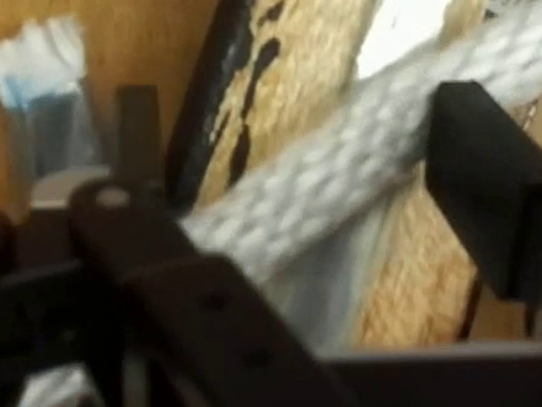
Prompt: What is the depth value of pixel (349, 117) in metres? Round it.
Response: roughly 0.16 metres

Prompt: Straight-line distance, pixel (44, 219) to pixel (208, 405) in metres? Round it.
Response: roughly 0.05 metres

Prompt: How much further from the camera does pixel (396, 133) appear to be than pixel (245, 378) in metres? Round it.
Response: roughly 0.08 metres

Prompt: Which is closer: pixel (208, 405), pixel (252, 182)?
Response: pixel (208, 405)

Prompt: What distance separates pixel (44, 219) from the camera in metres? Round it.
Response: roughly 0.12 metres

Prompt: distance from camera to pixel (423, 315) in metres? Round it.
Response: roughly 0.18 metres

